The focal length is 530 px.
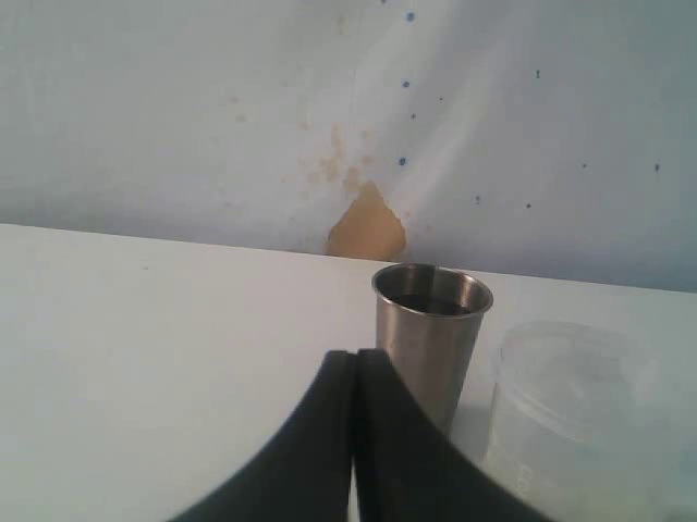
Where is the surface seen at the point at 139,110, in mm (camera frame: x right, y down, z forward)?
(-274, -168, 715)

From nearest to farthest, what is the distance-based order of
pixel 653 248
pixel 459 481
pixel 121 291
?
pixel 459 481, pixel 121 291, pixel 653 248

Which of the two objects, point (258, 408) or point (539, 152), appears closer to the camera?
point (258, 408)

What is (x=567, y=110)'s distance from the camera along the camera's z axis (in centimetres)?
67.9

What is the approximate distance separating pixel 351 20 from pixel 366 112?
0.11 metres

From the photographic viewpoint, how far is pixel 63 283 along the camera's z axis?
1.978ft

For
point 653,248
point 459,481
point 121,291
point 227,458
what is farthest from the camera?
point 653,248

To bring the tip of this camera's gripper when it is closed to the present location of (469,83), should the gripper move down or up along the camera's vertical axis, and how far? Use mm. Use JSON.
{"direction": "up", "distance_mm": 225}

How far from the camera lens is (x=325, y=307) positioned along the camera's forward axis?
23.75 inches

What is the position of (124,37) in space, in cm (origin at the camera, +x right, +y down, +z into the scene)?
(-28.0, -25.2, 68.3)

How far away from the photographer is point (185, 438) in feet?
1.29

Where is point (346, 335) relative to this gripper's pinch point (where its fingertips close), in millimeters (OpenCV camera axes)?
(-1, 69, 430)

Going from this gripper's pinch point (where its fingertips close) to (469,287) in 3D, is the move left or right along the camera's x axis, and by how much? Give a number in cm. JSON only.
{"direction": "right", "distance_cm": 9.3}

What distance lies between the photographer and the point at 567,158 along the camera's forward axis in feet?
2.30

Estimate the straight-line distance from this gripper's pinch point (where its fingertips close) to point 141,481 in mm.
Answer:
300

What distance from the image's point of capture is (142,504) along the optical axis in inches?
13.31

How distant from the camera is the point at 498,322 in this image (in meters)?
0.59

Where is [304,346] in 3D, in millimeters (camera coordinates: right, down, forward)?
(-41, 107, 523)

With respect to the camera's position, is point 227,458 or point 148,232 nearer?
point 227,458

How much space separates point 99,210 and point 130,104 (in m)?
0.17

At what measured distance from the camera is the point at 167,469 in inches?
14.39

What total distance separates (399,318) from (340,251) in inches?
16.12

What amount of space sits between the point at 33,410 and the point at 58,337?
0.345 feet

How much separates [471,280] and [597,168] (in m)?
0.39

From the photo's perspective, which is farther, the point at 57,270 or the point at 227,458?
the point at 57,270

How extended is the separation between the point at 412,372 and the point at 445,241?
394 millimetres

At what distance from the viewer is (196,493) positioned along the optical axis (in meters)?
0.35
